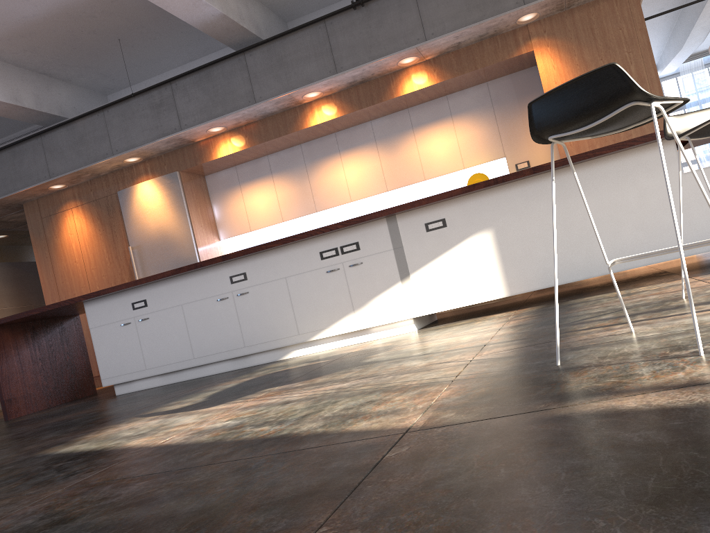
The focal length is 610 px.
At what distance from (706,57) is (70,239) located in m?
13.8

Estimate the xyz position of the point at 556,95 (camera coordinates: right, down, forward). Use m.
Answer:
(0.53, -0.56, 1.85)

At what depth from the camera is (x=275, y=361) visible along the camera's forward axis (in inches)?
201

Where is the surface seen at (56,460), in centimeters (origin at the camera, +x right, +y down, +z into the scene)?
(-131, 73, 247)

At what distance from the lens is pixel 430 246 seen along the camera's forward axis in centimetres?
467

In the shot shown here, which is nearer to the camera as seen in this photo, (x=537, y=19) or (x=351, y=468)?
(x=351, y=468)

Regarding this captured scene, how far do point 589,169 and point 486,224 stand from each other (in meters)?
0.80

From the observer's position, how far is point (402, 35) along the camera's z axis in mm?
6299

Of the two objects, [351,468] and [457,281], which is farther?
[457,281]

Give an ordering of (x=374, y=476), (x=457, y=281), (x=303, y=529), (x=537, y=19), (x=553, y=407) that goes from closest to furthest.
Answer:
(x=303, y=529), (x=374, y=476), (x=553, y=407), (x=457, y=281), (x=537, y=19)

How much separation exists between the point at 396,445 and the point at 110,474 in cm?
102

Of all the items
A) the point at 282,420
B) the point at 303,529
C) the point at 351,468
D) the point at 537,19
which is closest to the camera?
the point at 303,529

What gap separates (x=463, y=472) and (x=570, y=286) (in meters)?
4.93

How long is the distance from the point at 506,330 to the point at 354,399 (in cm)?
135

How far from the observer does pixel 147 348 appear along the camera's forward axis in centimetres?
549

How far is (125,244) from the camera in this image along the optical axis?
8.05 metres

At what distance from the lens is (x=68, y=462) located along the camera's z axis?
2.34 m

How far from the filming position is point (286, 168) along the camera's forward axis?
7896 mm

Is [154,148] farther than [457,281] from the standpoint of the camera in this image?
Yes

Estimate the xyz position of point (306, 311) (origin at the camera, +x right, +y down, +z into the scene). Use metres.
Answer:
(-0.61, 0.26, 5.01)

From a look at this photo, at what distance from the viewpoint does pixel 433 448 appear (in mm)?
1314

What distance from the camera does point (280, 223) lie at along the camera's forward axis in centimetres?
802

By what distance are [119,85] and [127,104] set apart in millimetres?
1343
